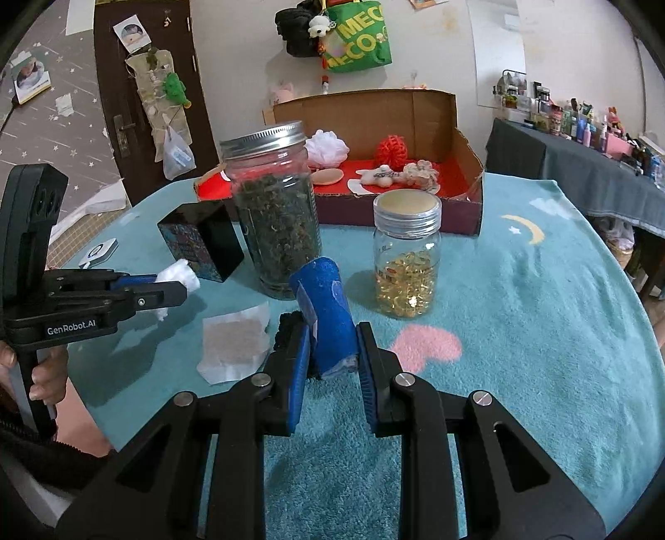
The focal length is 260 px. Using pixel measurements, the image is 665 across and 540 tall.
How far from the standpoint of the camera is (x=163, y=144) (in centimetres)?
117.4

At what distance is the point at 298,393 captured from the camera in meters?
0.08

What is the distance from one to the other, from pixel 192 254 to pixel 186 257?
0.01m

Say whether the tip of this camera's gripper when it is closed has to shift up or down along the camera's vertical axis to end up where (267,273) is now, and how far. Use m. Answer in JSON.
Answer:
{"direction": "up", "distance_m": 0.030}

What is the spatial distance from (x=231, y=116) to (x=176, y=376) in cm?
182.0

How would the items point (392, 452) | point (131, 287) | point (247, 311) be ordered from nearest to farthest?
point (392, 452) → point (131, 287) → point (247, 311)

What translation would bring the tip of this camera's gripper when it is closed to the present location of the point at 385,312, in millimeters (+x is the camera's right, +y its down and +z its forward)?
(38, -2, 48)

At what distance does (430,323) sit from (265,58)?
168.7 cm

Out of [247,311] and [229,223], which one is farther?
[229,223]

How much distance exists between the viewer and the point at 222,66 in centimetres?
122.9

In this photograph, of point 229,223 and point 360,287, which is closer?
point 360,287

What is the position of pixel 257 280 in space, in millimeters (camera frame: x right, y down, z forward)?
(-66, 14, 226)

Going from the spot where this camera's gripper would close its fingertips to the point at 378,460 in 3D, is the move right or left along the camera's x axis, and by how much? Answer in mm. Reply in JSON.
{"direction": "right", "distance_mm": 23}

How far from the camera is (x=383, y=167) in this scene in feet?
1.21

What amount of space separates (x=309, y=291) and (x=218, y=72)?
1909mm

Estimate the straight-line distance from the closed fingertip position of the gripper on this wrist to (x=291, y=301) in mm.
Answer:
79

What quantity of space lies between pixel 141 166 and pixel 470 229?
1.59 m

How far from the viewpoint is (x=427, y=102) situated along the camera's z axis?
1.183 feet

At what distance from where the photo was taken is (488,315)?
0.16 m

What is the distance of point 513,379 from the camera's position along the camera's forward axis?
11.5 centimetres

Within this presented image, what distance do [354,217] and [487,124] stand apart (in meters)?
1.30

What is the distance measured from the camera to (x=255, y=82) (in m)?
1.27

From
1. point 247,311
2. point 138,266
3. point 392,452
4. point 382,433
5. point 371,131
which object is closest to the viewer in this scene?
point 382,433

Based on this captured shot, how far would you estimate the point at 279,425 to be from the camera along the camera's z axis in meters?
0.06

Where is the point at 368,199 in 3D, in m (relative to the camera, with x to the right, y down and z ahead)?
(0.036, -0.063, 0.239)

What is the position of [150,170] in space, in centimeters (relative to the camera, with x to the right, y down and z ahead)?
(-106.2, -55.4, 116.6)

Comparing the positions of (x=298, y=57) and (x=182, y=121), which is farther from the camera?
(x=182, y=121)
